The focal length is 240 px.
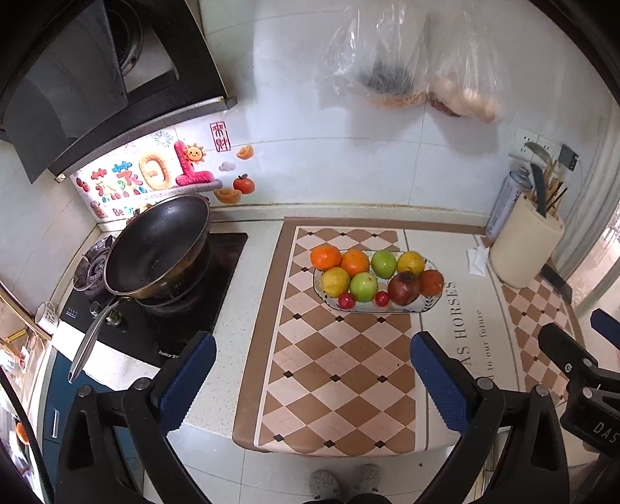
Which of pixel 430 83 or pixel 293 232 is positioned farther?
pixel 293 232

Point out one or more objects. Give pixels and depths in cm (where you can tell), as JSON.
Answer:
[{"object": "tilted wok", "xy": [158, 248], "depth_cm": 54.0}, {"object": "range hood", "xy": [77, 85]}]

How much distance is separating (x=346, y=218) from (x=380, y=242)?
124 millimetres

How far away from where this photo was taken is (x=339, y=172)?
1.812 ft

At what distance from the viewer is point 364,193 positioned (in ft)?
1.944

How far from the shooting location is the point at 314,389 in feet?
1.217

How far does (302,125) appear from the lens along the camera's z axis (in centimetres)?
46.4

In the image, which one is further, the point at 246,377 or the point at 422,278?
the point at 422,278

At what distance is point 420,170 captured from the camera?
51.6cm

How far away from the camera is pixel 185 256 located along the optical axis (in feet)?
1.278

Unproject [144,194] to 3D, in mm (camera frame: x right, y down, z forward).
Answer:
(-567, -232, 635)

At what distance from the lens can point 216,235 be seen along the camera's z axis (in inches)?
25.38

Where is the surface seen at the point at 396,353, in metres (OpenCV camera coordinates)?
(0.157, 0.167, 0.399)

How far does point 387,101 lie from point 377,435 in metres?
0.596

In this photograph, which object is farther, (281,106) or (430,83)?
(281,106)

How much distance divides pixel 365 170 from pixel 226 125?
35.5cm

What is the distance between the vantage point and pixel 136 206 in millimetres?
677

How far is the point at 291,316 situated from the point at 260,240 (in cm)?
24.6
